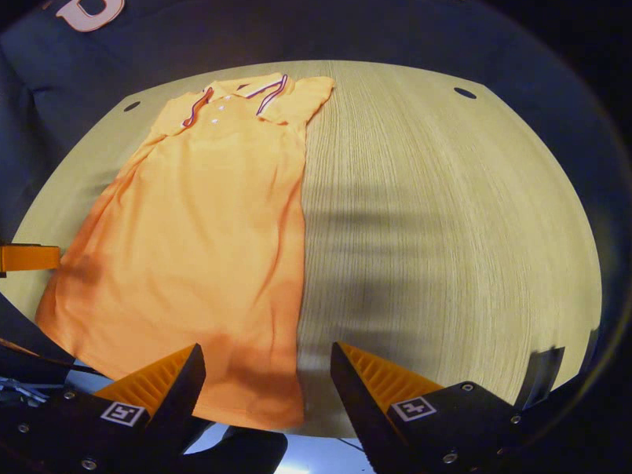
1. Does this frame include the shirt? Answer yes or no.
yes
